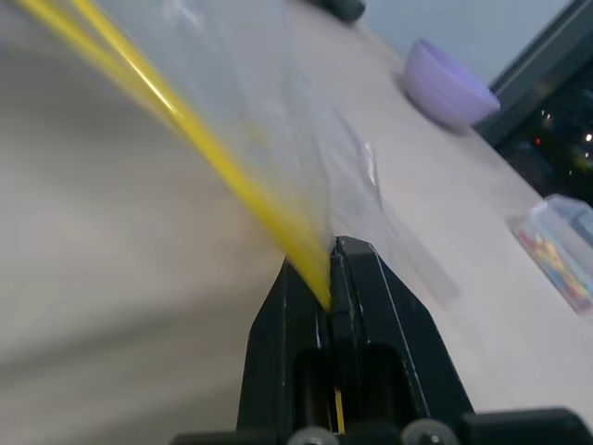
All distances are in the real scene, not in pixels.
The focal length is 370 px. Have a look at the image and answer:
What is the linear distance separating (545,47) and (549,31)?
25 millimetres

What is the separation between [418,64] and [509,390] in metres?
0.35

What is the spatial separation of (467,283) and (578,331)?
5.26 inches

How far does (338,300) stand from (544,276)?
32.3cm

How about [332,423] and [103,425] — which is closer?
[332,423]

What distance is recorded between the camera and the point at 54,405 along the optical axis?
0.08 m

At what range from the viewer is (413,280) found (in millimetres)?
195

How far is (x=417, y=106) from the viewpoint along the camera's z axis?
1.408 feet

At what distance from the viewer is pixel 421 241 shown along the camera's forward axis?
225mm

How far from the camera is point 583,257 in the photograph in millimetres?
348

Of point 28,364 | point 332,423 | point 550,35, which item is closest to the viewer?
point 332,423

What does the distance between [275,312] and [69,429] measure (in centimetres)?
5.7

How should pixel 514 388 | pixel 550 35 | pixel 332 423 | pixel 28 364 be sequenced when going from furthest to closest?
1. pixel 550 35
2. pixel 514 388
3. pixel 28 364
4. pixel 332 423

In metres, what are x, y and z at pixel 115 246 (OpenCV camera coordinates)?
(-0.056, 0.008, 0.114)

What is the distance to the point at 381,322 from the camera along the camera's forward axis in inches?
2.50

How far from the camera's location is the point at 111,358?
0.306 ft

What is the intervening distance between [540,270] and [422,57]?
25.4cm

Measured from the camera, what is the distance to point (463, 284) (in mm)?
222

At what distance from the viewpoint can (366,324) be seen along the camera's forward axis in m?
0.06

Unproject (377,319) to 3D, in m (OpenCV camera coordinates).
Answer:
(0.015, 0.017, 0.064)

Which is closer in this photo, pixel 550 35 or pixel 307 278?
pixel 307 278

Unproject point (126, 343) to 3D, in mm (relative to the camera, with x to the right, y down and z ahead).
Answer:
(-44, 33, 97)

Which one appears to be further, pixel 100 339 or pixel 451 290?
pixel 451 290
